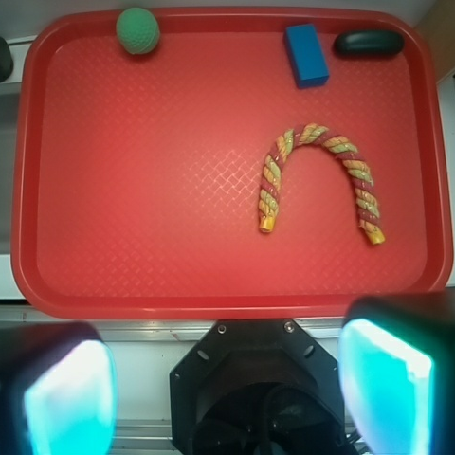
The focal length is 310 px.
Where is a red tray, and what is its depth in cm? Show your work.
Pixel: (132, 191)
Opposite edges: (15, 164), (444, 161)
Size in the image = sqrt((444 - 15)^2 + (164 - 161)^2) = 429 px
Real size: about 41.5 cm
Depth = focal length * real size / size in the image = 310 * 41.5 / 429 = 30.0 cm
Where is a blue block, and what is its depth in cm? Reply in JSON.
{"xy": [306, 54], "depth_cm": 30.1}
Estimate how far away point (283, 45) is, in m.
0.316
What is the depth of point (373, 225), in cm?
28.6
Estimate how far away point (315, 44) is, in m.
0.302
